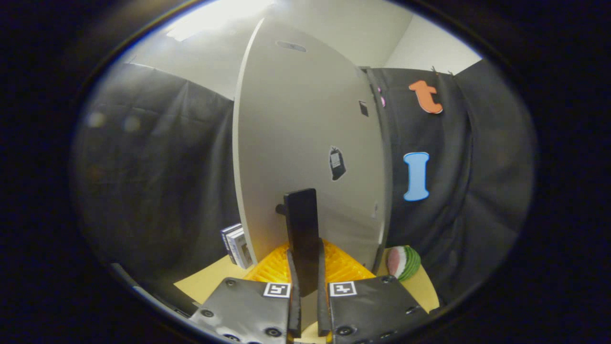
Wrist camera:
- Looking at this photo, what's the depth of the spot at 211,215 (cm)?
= 82.2
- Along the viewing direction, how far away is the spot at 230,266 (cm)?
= 69.0
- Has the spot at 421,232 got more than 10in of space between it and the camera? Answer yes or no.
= yes
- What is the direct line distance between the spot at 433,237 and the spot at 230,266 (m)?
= 1.299
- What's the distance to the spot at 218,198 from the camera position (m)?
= 0.894
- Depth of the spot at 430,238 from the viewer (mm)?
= 727
